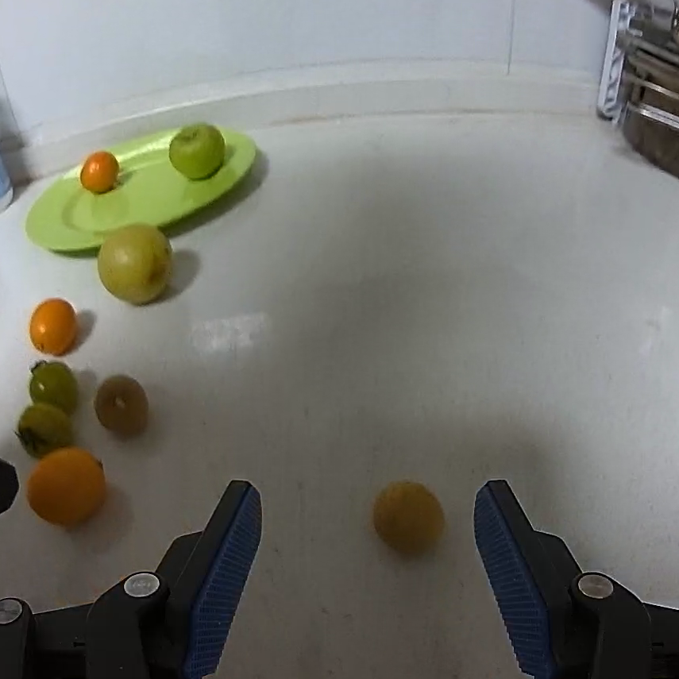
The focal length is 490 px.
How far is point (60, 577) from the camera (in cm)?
16.8
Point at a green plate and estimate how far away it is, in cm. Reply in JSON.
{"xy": [75, 221], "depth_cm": 36.3}
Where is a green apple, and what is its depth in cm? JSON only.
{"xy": [196, 150], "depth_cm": 36.5}
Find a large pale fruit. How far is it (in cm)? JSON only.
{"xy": [135, 264], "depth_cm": 26.0}
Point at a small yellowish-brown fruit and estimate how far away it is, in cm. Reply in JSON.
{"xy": [409, 516], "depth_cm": 16.8}
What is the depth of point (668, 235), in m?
0.34
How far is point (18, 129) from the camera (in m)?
0.43
